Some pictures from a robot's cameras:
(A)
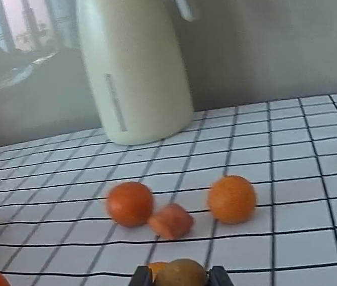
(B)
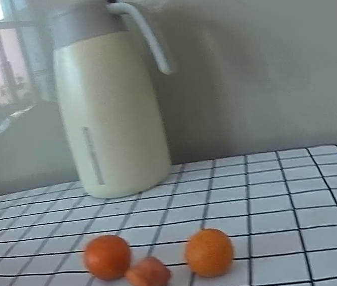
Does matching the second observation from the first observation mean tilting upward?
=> yes
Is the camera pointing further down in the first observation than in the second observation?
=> yes
